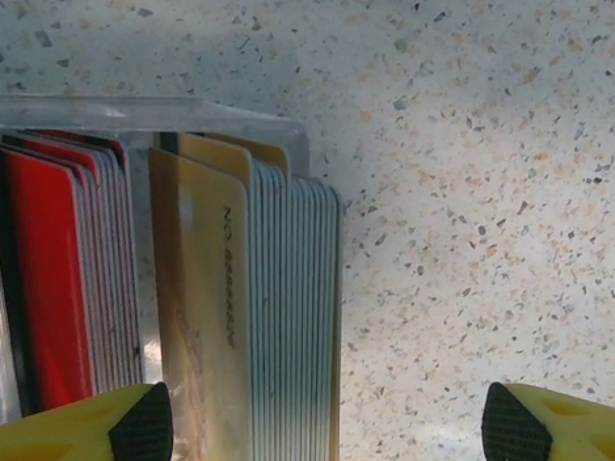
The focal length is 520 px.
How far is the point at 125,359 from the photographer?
0.338 feet

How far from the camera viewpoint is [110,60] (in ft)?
0.470

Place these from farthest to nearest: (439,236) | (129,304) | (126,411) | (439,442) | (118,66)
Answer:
(439,442) > (439,236) > (118,66) > (129,304) > (126,411)

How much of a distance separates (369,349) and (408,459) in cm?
5.0

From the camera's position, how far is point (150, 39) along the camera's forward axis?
143 mm

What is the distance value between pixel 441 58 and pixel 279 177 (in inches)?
3.85

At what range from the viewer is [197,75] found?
14.7cm

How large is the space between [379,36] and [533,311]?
10.9cm

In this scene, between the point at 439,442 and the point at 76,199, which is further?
the point at 439,442

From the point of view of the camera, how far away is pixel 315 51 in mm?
149

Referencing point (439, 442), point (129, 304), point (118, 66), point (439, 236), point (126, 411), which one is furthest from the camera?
point (439, 442)

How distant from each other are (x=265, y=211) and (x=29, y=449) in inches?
1.83

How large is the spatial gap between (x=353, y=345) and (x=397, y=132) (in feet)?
0.240

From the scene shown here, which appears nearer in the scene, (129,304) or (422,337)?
(129,304)

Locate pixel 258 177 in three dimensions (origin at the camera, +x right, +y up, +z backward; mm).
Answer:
(-7, 8, -78)

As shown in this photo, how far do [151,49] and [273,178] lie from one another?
87 millimetres

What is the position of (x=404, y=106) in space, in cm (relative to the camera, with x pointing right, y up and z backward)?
(3.0, 3.8, -15.6)

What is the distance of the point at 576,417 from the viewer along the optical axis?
2.91 inches

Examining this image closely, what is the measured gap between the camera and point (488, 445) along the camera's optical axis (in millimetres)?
92

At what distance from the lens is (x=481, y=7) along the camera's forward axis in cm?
15.1

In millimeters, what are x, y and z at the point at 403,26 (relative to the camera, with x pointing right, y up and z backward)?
(28, 60, -150)

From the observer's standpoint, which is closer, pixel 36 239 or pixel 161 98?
pixel 36 239

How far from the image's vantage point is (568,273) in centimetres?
17.9
